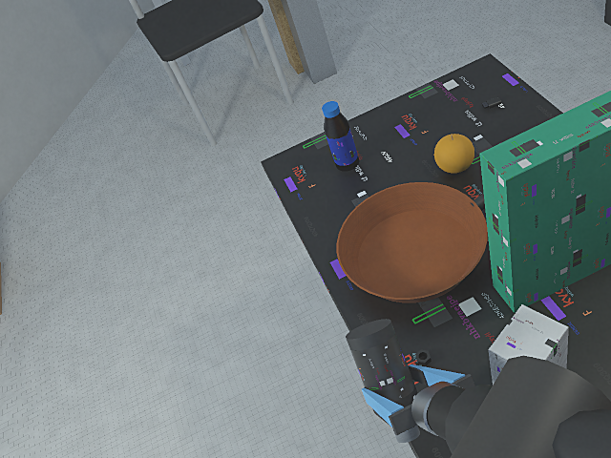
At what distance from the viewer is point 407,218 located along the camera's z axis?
1.085 m

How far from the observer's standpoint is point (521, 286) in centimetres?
87.5

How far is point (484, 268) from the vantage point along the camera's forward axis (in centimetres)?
97.9

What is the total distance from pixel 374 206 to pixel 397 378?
41.1cm

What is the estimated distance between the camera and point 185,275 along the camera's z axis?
2268 mm

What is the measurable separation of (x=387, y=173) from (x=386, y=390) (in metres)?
0.531

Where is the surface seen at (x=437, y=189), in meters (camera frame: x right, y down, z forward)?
(0.222, -0.067, 1.061)

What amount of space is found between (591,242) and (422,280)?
25.4 centimetres

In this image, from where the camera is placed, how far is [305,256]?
217.1cm

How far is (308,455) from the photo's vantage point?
170.4 cm

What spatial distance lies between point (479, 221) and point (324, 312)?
1061 millimetres

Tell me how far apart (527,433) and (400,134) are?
0.847m

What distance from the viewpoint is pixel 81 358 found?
215.0cm

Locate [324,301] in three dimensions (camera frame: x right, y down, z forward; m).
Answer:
(0.060, 0.232, 2.023)

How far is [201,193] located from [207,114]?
1.696ft

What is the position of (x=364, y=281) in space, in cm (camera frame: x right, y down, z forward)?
(9.4, 8.5, 101.3)

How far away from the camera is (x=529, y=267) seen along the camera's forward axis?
0.850 m

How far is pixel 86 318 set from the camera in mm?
2265
